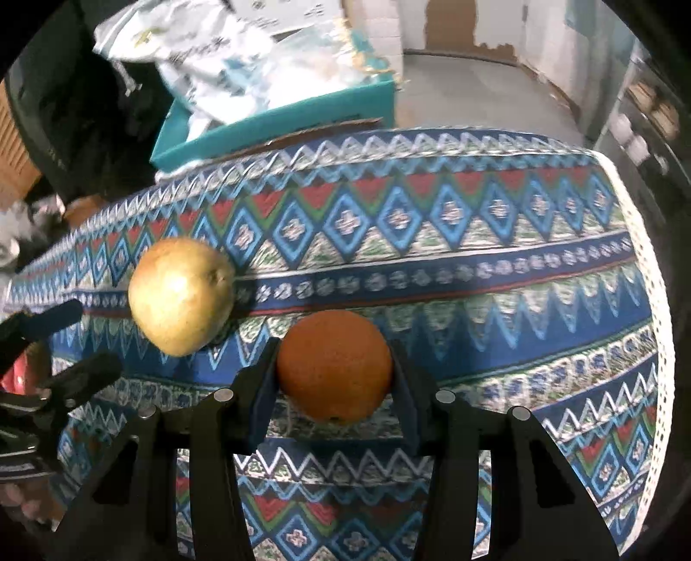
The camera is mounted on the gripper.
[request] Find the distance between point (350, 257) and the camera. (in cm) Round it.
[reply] about 17 centimeters
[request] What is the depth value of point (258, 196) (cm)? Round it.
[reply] about 18 centimeters
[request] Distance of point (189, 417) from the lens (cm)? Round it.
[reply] about 7 centimeters
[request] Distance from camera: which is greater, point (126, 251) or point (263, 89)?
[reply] point (263, 89)
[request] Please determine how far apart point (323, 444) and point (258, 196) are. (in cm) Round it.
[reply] about 17 centimeters
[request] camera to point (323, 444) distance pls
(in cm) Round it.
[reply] about 13 centimeters
